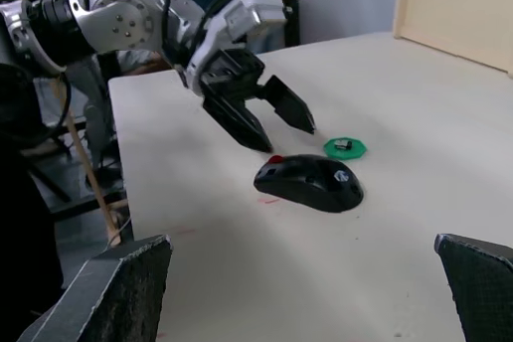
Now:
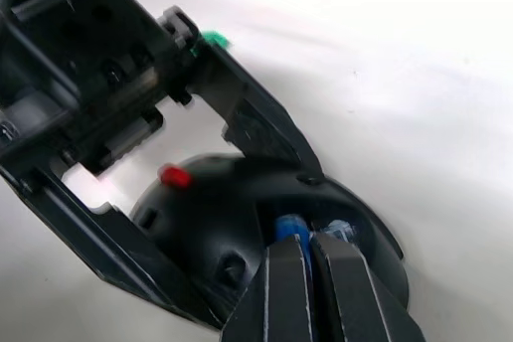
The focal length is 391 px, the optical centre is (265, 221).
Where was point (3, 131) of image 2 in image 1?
moved
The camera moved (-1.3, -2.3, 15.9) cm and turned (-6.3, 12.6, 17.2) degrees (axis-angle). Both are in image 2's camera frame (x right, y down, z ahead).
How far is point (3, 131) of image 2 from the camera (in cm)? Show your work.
Same point in image 1: it moved, so can't triangulate
Estimated depth ≈ 10.7 cm
